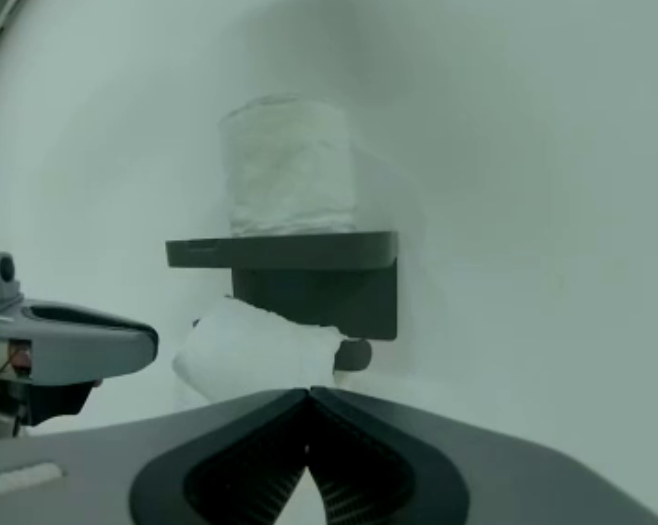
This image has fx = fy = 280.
(1) Estimate how far pixel 249,39 lies from pixel 135,83 in the physical scene. (in metres)
Solution: 0.203 metres
(2) How much distance separates the camera from pixel 135,83 in metres?
Solution: 0.304 metres
(3) Compare the depth of pixel 76,74 and pixel 364,188; which is closer to the camera?
Solution: Pixel 364,188
(4) What is the direct line distance between pixel 386,342 and pixel 76,74 in metres?
Solution: 0.729 metres
(5) depth of pixel 386,342
(in metres)
Solution: 0.243 metres
(6) Pixel 344,498 and pixel 261,72: how much farther off is the second one in metres?
Solution: 0.166 metres
(7) What's the z-distance of pixel 249,39 from the camera in metres?
Solution: 0.248 metres
